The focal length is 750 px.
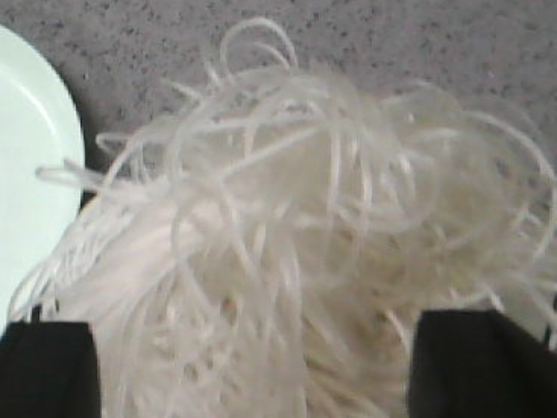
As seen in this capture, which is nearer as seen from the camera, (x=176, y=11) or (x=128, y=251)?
(x=128, y=251)

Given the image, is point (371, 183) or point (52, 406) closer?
point (52, 406)

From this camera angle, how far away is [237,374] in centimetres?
19.1

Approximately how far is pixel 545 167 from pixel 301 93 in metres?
0.146

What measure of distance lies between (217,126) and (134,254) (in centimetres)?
4.3

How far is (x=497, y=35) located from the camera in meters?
0.359

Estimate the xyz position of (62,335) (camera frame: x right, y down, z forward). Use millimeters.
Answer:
(-34, 20, 118)

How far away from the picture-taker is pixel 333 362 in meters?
0.193

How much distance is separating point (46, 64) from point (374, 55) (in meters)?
0.150

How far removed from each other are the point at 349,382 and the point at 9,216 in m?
0.170

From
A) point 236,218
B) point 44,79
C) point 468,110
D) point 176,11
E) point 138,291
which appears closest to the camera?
point 236,218

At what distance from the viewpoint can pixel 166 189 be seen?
0.214 metres

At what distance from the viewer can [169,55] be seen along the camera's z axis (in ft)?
1.138

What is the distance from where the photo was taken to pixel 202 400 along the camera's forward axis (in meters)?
0.194

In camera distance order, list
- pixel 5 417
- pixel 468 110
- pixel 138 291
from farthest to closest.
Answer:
pixel 468 110 > pixel 138 291 > pixel 5 417

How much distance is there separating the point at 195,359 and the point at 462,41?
0.229 metres

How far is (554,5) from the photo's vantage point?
0.369 m

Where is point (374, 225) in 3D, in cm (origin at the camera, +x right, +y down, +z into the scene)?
(2.4, 0.4, 19.2)

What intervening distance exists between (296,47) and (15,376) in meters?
0.269

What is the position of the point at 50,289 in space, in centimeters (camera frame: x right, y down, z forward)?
(-7.7, 2.7, 25.3)

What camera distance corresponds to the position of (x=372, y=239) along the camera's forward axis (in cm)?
19.7

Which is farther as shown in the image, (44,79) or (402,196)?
(44,79)

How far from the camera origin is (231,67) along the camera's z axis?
0.346 metres
